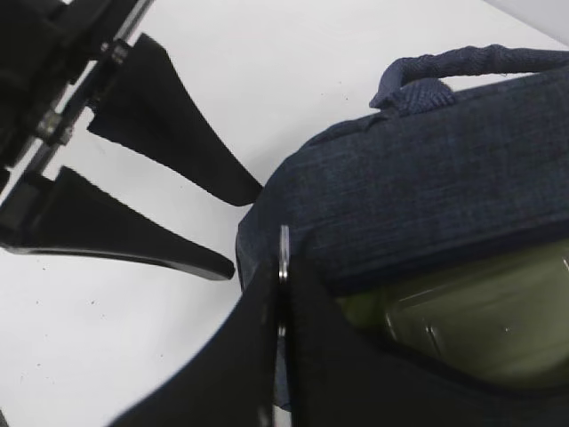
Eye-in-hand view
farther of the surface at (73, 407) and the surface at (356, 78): The surface at (356, 78)
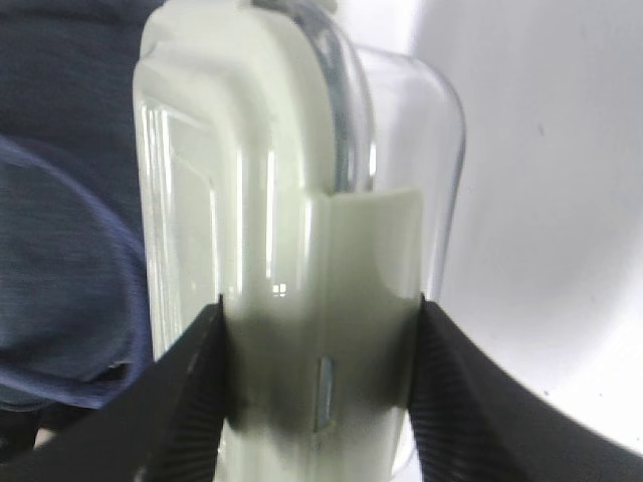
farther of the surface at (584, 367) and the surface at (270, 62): The surface at (584, 367)
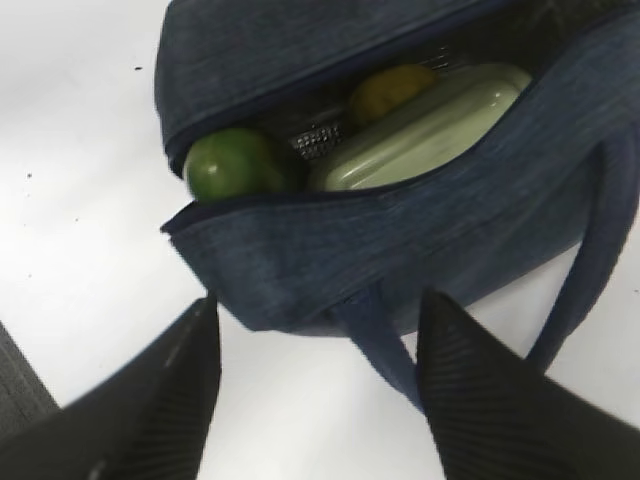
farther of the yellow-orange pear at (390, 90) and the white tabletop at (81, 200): The white tabletop
